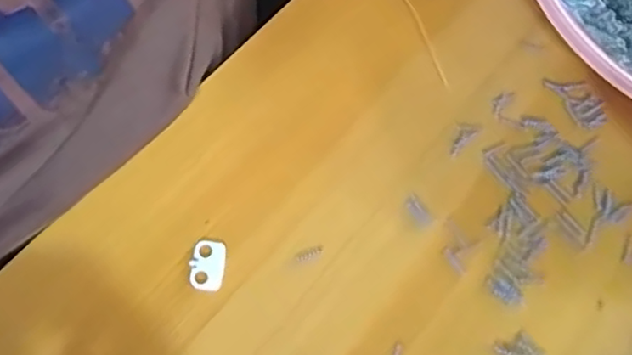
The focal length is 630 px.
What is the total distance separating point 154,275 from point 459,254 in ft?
0.391

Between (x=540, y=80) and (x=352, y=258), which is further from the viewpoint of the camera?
(x=540, y=80)

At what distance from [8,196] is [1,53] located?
2.00 inches

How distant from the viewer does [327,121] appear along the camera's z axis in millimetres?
272

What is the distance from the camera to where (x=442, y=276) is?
25.6cm

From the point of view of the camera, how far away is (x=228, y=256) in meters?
0.250

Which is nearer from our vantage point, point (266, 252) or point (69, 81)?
point (69, 81)

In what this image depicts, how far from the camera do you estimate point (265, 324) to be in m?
0.245

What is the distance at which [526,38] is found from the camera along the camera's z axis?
29.7 cm

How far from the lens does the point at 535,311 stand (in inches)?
10.08

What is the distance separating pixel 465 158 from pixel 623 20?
0.093m

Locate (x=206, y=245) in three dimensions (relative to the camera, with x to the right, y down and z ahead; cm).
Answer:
(-4.3, 2.6, 25.1)

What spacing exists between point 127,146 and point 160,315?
6.8cm

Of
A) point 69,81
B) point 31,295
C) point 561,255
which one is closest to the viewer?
point 69,81

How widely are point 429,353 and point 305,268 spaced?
5.5 cm

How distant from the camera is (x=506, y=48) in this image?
0.294 meters

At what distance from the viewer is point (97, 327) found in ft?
0.787

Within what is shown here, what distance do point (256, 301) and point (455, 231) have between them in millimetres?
84

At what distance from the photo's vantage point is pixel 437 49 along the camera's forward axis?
0.291 meters

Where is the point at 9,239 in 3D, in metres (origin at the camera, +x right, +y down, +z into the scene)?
(-0.112, 0.022, 0.229)

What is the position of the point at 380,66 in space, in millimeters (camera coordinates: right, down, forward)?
(29, -50, 284)

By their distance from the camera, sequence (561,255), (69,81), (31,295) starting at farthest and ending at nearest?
(561,255) > (31,295) > (69,81)
